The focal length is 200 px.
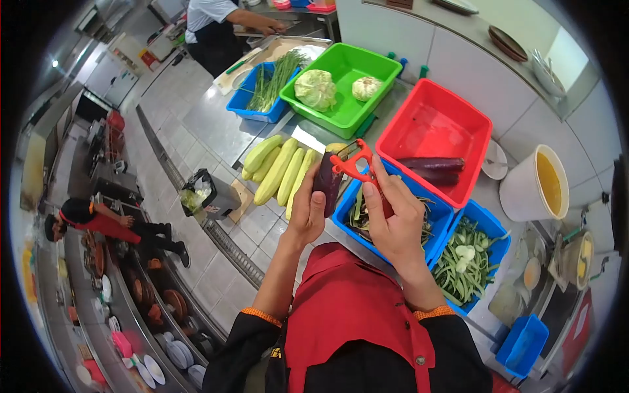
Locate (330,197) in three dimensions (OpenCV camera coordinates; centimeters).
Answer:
(1.5, -0.9, 28.5)

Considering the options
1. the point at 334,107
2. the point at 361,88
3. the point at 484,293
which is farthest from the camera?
the point at 334,107

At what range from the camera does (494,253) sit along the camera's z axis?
0.477 metres

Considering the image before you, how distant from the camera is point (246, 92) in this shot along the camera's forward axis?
0.740m

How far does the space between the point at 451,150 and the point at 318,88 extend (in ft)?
1.754

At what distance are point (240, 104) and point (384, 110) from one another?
601 mm

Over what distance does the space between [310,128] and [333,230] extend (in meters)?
0.406

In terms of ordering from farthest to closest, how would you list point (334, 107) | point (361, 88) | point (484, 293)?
point (334, 107)
point (361, 88)
point (484, 293)

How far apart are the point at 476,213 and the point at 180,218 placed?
97.57 inches

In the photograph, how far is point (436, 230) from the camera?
529 mm

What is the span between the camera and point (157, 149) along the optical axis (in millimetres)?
2254

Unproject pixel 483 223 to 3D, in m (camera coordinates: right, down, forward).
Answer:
(0.531, 0.062, 0.492)

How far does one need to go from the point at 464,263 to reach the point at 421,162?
0.355 meters

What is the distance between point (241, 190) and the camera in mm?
1702

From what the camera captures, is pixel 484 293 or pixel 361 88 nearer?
pixel 484 293

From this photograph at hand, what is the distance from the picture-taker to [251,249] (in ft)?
5.239

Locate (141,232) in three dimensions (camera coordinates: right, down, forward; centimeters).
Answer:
(-230.9, 36.7, 182.7)

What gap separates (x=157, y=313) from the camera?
3.369 feet

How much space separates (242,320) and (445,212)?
23.37 inches

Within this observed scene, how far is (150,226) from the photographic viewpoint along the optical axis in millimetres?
1865

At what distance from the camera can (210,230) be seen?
176.4cm

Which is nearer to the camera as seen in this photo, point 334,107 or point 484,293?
point 484,293
